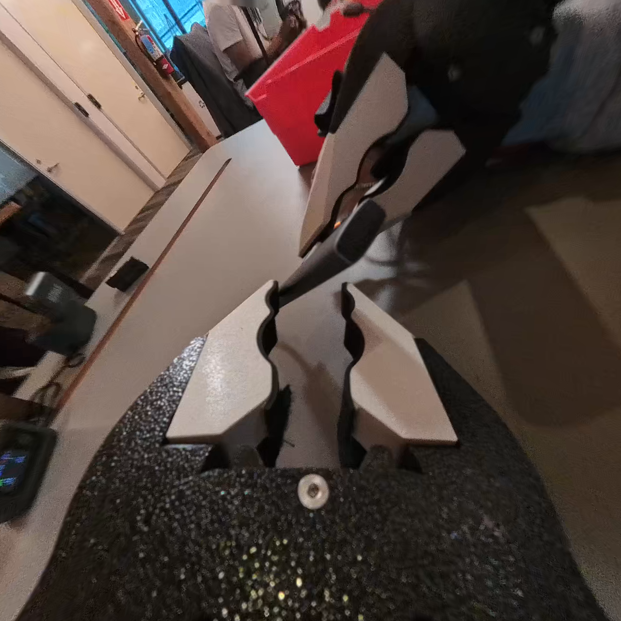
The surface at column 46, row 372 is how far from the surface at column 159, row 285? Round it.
About 22 cm apart.
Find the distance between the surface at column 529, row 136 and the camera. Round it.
Estimated at 18 cm.
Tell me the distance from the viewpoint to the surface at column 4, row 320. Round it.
It's roughly 266 cm from the lens.
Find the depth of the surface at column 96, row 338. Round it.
Close to 37 cm.
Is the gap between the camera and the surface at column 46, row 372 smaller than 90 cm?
Yes
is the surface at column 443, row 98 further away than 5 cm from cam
Yes
